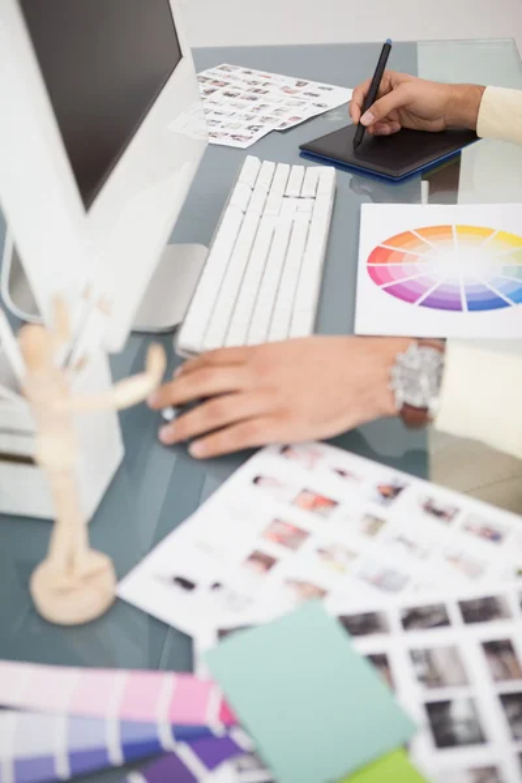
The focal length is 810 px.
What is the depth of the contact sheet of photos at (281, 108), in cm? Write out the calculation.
Endpoints: (196, 74), (348, 101)
Physical size ≈ 29.7 cm
Size in pixels = √((348 − 196)² + (101 − 74)²) = 154 px
Distance from the camera = focal length × physical size / size in pixels = 810 × 29.7 / 154 = 156.2 cm
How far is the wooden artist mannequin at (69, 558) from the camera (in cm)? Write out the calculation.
Endpoints: (59, 301), (75, 624)
Physical size ≈ 22.2 cm
Size in pixels = √((75 − 59)² + (624 − 301)²) = 323 px
Distance from the camera = focal length × physical size / size in pixels = 810 × 22.2 / 323 = 55.7 cm
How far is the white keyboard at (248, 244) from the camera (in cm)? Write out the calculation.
Endpoints: (271, 161), (243, 344)
Physical size ≈ 23.1 cm
Size in pixels = √((271 − 243)² + (344 − 161)²) = 185 px
Distance from the camera = focal length × physical size / size in pixels = 810 × 23.1 / 185 = 101.1 cm
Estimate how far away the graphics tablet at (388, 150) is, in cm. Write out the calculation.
Endpoints: (300, 145), (460, 153)
Physical size ≈ 26.8 cm
Size in pixels = √((460 − 300)² + (153 − 145)²) = 160 px
Distance from the camera = focal length × physical size / size in pixels = 810 × 26.8 / 160 = 135.7 cm
